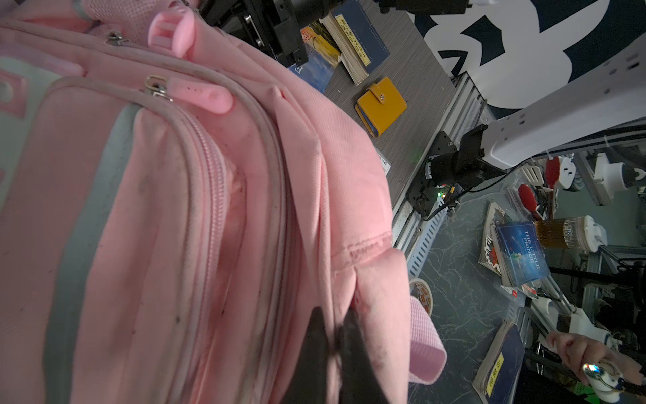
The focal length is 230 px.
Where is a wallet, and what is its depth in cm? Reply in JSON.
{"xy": [380, 107], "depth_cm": 44.3}
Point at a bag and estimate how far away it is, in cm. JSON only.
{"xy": [189, 222], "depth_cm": 8.8}
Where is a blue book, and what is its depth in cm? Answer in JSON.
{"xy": [519, 250], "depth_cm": 60.3}
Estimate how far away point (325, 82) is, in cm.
39.6
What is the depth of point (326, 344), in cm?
7.3
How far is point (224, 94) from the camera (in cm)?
10.8
